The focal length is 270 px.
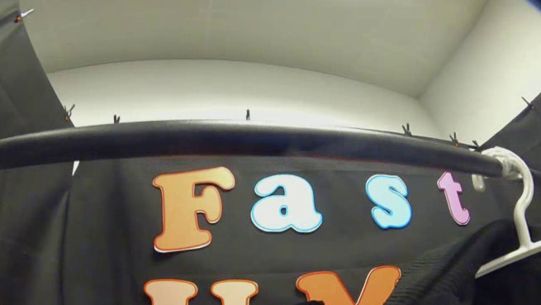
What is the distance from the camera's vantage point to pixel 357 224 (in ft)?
2.54

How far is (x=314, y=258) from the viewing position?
689 mm

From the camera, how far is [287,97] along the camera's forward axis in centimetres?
150.3

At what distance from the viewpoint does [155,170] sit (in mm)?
838

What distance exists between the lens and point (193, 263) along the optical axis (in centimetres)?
63.4

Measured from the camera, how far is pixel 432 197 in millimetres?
831

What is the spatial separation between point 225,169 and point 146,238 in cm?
36.1

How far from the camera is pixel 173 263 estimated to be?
2.053 feet

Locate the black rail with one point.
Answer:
(206, 138)

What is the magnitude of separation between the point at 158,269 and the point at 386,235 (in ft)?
2.32

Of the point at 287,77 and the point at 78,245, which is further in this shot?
the point at 287,77

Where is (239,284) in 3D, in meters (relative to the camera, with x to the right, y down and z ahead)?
(-0.074, 0.387, 0.603)

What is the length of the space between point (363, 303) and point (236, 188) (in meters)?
0.57

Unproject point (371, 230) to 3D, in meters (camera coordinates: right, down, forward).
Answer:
(0.327, 0.260, 0.763)

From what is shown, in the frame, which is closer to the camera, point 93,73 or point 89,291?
point 89,291

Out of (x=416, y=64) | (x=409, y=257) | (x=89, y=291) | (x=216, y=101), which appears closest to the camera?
(x=89, y=291)

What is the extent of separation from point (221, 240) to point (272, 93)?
1.07 meters

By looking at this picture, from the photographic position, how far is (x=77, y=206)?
0.70 m
